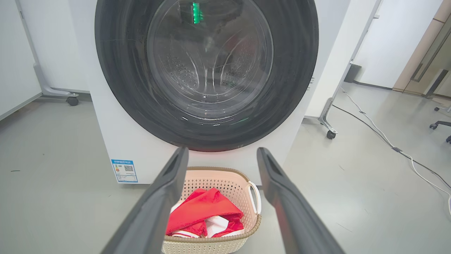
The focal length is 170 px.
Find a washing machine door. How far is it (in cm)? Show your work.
Location: (115, 71)
Endpoints: (104, 76), (311, 76)
Apparent size = 311 − 104 = 207 px
Physical size ≈ 46.7 cm
Distance from the camera = focal length × physical size ÷ apparent size = 170 × 46.7 ÷ 207 = 38.4 cm
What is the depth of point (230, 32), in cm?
38.6
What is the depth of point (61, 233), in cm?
43.8
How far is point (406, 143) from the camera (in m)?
1.172
